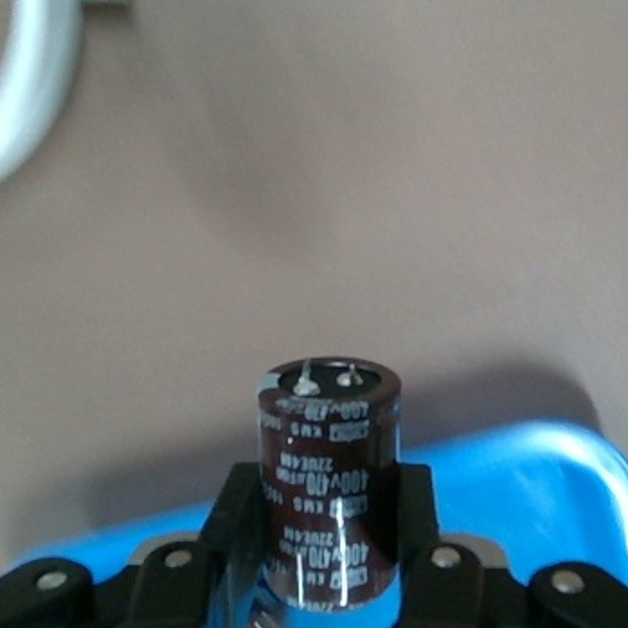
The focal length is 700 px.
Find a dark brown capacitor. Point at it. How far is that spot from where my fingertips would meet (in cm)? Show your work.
Where the fingertips would meet: at (329, 528), depth ≈ 16.4 cm
Dark brown capacitor: at (330, 475), depth ≈ 13.6 cm
Ahead = object depth - fingertip depth = 13.6 - 16.4 = -2.8 cm
Right of the fingertips ≈ 0.2 cm
Down from the fingertips ≈ -2.1 cm
Distance = √(ahead² + right² + down²) = √((-2.8)² + 0.2² + (-2.1)²) = 3.5 cm
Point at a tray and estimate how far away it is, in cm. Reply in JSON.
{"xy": [583, 483], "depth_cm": 27.2}
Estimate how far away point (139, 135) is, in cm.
26.1
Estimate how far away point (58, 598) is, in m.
0.106
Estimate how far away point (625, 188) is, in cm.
26.1
